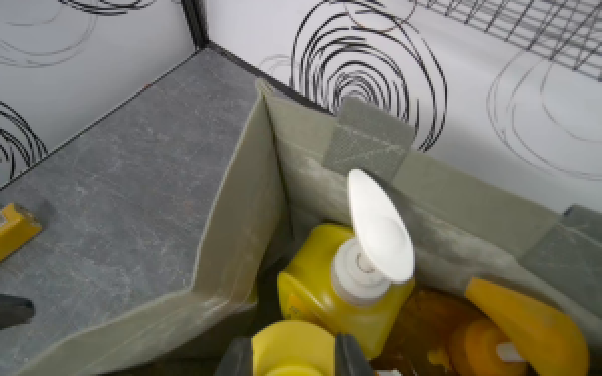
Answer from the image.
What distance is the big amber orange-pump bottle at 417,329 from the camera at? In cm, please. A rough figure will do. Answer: 20
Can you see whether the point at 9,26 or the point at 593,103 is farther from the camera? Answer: point at 9,26
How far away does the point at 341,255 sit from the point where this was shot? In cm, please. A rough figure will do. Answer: 17
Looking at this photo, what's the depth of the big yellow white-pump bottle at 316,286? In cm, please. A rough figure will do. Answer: 19
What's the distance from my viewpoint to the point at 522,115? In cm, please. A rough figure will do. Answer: 39
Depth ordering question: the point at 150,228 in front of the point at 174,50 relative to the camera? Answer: Yes.
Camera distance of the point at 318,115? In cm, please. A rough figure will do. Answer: 15
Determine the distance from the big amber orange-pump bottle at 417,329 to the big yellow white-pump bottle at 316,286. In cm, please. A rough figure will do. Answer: 8
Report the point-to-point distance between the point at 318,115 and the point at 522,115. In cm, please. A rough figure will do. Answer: 37
